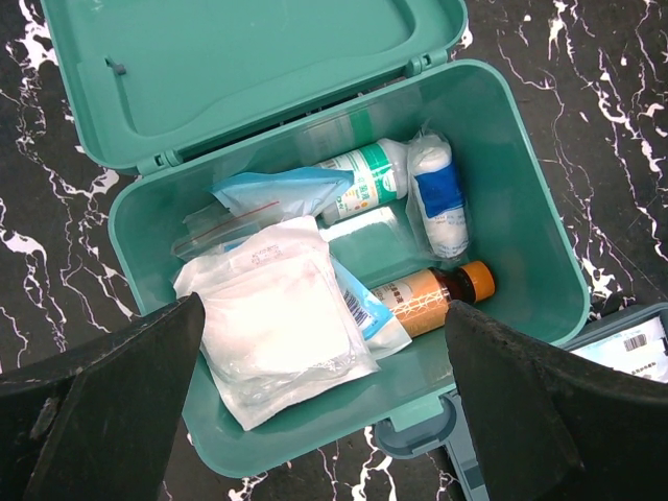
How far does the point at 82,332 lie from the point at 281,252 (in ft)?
0.641

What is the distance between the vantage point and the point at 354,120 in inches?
9.08

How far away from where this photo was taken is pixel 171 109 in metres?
0.236

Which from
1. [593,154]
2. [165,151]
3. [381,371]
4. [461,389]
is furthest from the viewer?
[593,154]

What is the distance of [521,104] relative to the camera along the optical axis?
0.338 m

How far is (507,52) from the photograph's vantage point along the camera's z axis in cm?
33.7

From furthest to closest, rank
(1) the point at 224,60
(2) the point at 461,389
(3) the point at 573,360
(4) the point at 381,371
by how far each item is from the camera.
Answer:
(4) the point at 381,371
(1) the point at 224,60
(2) the point at 461,389
(3) the point at 573,360

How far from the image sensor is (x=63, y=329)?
0.316 metres

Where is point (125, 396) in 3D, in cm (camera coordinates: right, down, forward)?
(-4.6, 3.3, 9.4)

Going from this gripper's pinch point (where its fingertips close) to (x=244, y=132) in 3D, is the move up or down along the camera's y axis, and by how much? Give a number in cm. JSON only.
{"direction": "up", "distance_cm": 8.4}

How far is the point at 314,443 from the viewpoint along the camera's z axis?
0.201 metres

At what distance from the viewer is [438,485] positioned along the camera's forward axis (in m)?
0.332

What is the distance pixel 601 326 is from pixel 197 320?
331 mm

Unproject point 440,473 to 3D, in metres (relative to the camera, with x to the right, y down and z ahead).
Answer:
(0.094, 0.180, 0.332)

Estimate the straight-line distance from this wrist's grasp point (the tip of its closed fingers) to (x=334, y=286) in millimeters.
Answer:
85

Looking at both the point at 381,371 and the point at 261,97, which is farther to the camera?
the point at 381,371

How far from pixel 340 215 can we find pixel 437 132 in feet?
0.285

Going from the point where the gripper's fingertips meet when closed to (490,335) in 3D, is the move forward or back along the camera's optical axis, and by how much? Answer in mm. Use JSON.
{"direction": "back", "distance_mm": 42}

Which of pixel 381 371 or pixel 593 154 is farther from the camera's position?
pixel 593 154

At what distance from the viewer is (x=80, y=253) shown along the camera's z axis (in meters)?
0.318

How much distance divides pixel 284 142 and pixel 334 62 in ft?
0.179

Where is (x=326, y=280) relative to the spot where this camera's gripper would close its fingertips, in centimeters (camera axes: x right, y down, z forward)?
(0.2, -0.4, 8.2)

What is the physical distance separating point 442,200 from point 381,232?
60 mm

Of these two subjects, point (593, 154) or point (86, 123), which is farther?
point (593, 154)

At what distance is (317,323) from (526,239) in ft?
0.435

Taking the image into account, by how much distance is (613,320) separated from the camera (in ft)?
1.090

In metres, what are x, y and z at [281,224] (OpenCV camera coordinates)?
(-0.026, -0.016, 0.233)
